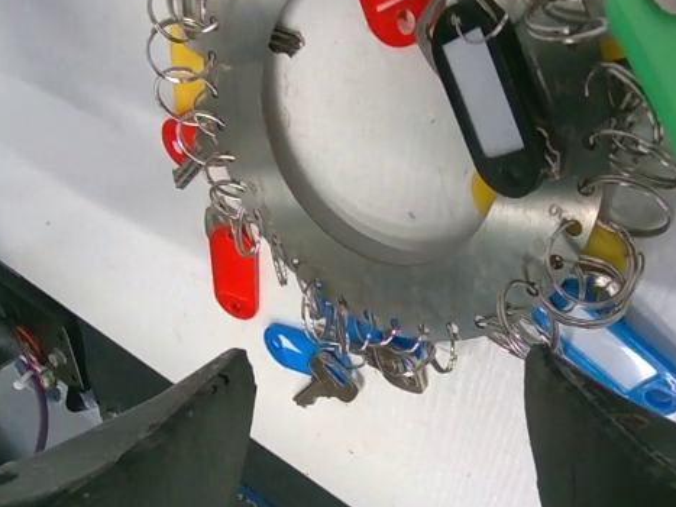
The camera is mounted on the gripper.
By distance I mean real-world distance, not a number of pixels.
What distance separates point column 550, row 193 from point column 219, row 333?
19 cm.

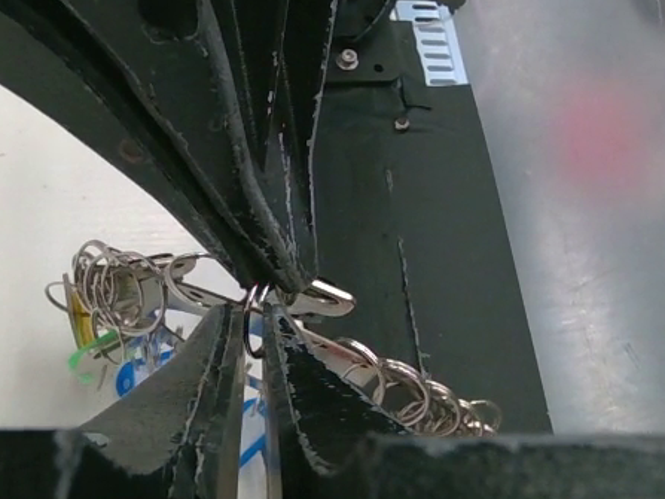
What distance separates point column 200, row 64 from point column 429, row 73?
36 cm.

